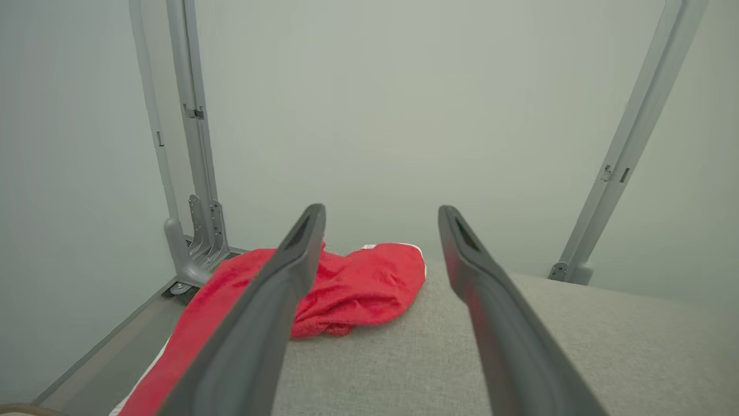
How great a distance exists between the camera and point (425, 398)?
0.837ft

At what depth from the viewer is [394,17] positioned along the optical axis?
0.55 meters

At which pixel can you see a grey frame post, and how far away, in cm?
[196, 144], 73.6 cm

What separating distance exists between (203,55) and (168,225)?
0.42 m

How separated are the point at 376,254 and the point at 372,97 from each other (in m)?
0.39

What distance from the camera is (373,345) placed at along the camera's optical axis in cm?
30.2

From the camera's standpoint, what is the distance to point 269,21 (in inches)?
23.63

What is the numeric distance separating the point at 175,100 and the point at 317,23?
0.39 meters

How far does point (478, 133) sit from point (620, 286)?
539 mm

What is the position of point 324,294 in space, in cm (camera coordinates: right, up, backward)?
(-5.2, -10.6, -31.0)

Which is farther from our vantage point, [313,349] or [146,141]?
[146,141]

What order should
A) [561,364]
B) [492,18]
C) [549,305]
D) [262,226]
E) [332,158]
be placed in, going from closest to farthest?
[561,364] → [549,305] → [492,18] → [332,158] → [262,226]

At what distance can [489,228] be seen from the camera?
27.31 inches

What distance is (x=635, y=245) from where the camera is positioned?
639 mm

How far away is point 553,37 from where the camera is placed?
509mm

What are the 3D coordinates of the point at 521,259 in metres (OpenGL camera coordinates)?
(0.380, -0.152, -0.707)

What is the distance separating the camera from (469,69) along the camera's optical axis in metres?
0.56

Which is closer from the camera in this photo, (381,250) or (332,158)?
(381,250)
